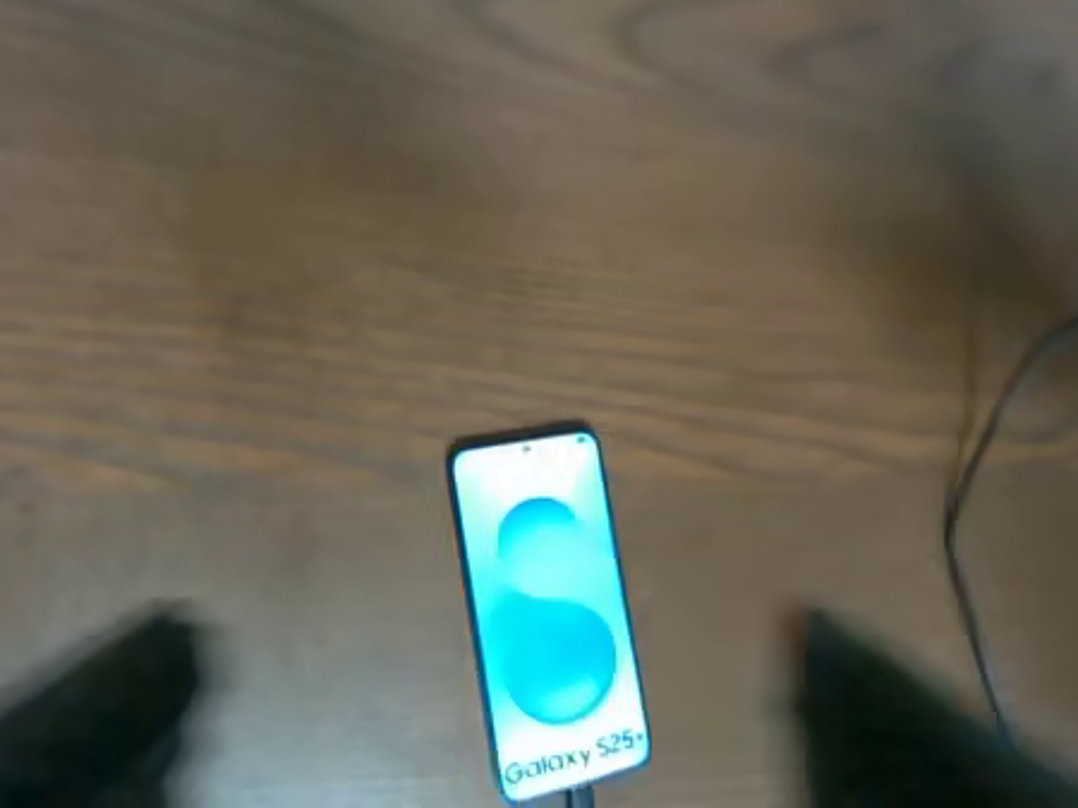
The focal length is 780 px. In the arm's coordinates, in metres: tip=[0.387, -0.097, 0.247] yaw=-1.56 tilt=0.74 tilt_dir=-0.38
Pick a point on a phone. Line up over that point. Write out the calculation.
Phone: pixel (559, 674)
Going straight down, the gripper lands at: (304, 575)
Gap right in the picture ≈ 0.114 m
Gap up in the picture ≈ -0.043 m
Picture right, in the arm's axes = (cos(yaw), sin(yaw)) = (cos(-1.56), sin(-1.56)) = (0.011, -1.000)
Picture up, in the arm's axes = (-sin(yaw), cos(yaw)) = (1.000, 0.011)
Move = gap right × picture right + gap up × picture up = 0.114 × (0.011, -1.000) + (-0.043) × (1.000, 0.011) = (-0.042, -0.114) m
Target = tip + move = (0.387, -0.097) + (-0.042, -0.114) = (0.345, -0.211) m
Length of the move = √((-0.042)² + (-0.114)²) = 0.121 m
Lined up before moving (within 0.02 m)? 0.121 ≥ 0.02, so no
